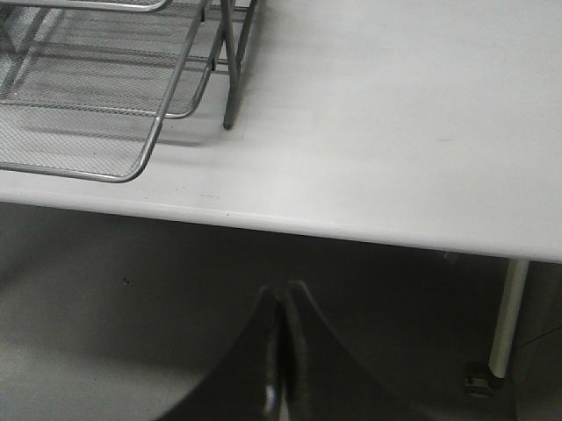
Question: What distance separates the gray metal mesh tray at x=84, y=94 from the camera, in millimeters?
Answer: 533 millimeters.

